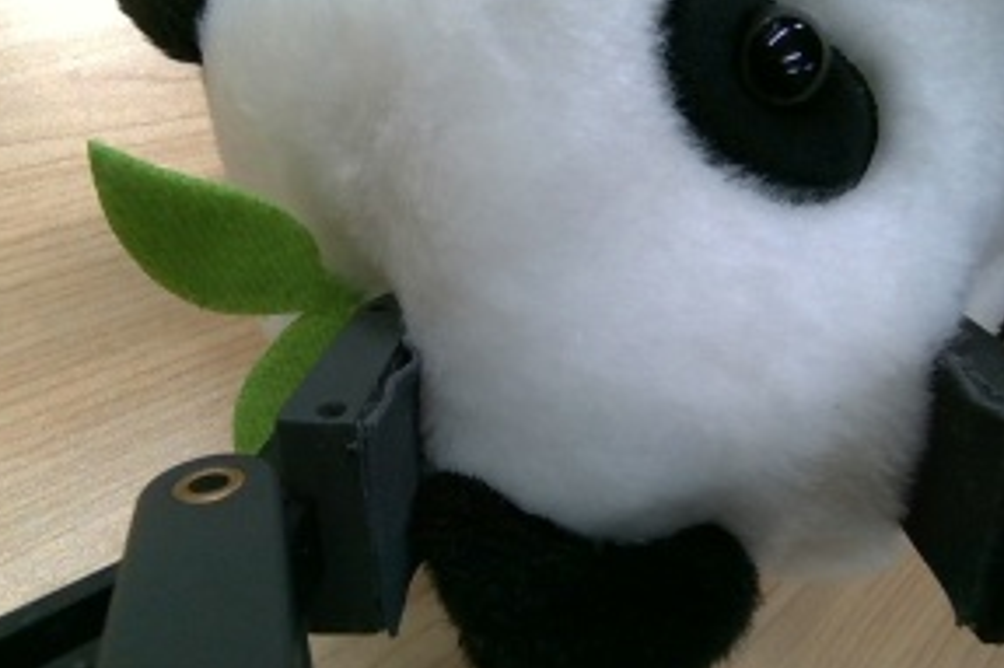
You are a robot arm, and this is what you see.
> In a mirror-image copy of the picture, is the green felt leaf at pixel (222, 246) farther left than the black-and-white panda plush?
No
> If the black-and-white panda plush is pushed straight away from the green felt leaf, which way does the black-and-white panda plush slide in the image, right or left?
Right
